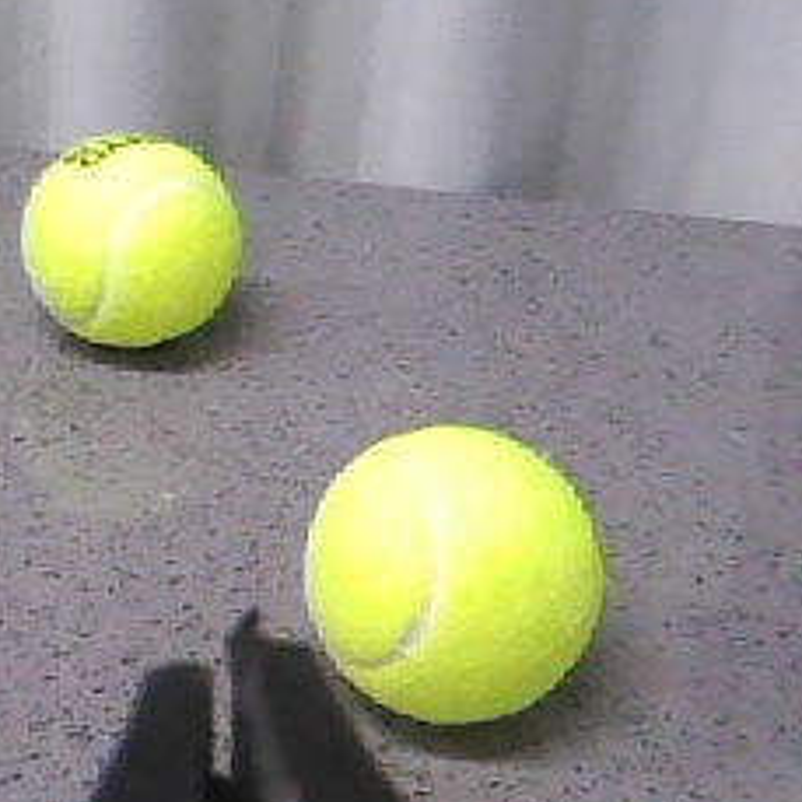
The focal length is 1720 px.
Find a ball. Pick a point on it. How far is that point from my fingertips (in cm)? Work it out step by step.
Where the fingertips would meet: at (246, 782), depth ≈ 11.7 cm
Ball: at (450, 544), depth ≈ 37.0 cm
Ahead = object depth - fingertip depth = 37.0 - 11.7 = 25.3 cm
Right of the fingertips ≈ 5.0 cm
Down from the fingertips ≈ 1.8 cm
Total distance = √(ahead² + right² + down²) = √(25.3² + 5.0² + 1.8²) = 25.9 cm
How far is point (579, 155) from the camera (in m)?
0.70
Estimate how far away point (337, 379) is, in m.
0.54
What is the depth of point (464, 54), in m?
0.66
